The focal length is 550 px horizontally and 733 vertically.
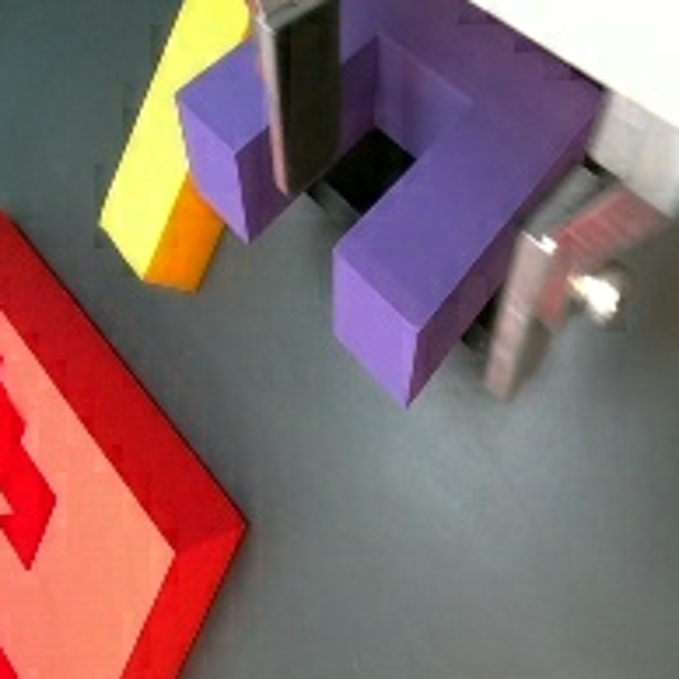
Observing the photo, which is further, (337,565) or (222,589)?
(222,589)

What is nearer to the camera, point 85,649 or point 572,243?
point 572,243

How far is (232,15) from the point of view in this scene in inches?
9.42

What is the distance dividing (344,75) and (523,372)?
0.338ft

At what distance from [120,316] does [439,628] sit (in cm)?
21.1

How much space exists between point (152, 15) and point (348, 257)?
0.23 m

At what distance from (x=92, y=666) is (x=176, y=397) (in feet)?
0.34

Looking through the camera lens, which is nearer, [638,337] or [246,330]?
[638,337]

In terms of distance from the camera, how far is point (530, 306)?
0.377 ft

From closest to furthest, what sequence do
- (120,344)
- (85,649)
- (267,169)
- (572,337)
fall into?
(267,169), (572,337), (85,649), (120,344)

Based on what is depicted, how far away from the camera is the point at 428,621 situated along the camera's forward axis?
0.23 meters

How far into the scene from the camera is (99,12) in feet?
1.08

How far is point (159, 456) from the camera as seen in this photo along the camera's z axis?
26.2 centimetres

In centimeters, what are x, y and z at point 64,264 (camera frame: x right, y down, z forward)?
(-16.3, -3.3, 33.3)

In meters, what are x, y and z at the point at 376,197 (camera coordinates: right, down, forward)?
(0.016, -0.046, 0.240)

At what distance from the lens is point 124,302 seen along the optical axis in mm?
311

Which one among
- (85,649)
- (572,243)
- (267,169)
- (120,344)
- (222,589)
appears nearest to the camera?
(572,243)

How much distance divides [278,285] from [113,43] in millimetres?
157

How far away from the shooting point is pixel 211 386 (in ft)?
0.93

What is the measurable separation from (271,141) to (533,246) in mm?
94

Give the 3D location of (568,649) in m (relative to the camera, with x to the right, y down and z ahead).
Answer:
(0.088, 0.090, 0.203)

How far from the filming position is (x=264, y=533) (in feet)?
0.87

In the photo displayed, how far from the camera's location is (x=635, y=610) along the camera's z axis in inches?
7.65
